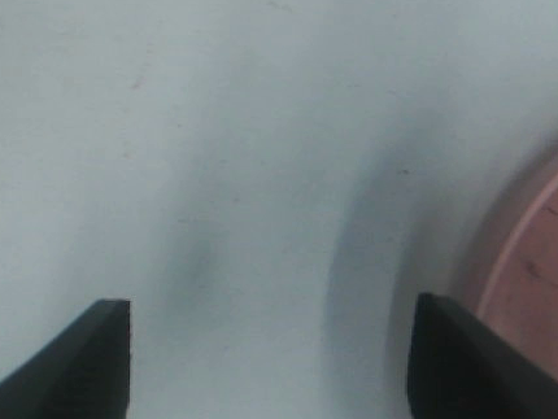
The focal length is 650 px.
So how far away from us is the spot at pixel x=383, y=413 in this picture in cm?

22.8 centimeters

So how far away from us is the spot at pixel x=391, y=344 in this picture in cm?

22.8 centimeters

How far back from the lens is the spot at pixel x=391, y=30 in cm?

22.3 centimeters

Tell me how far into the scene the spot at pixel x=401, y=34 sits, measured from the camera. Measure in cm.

22.4 centimeters

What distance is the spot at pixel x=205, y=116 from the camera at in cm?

21.0 centimeters

